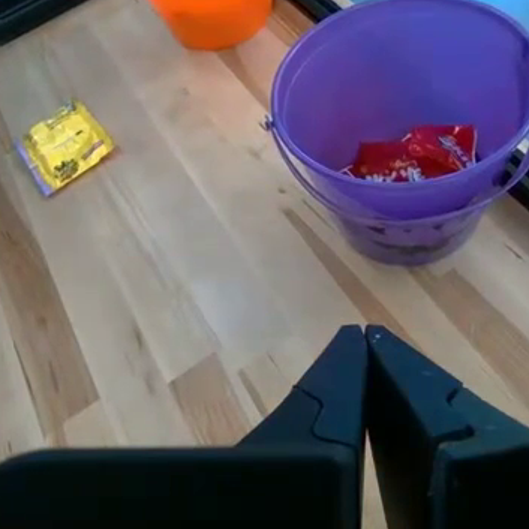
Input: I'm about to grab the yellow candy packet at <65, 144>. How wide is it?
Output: 0.074 metres
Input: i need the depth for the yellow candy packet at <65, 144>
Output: 0.438 metres
